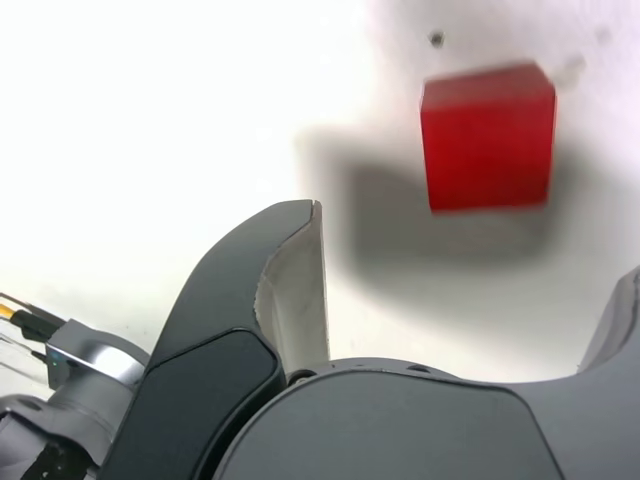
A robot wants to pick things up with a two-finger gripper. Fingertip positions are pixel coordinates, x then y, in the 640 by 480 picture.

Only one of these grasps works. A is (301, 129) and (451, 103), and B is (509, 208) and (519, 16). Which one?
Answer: B

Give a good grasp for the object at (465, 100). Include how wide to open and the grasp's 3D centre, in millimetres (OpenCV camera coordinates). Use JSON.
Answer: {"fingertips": [[399, 139], [571, 118]], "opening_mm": 63, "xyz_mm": [64, -44, 153]}

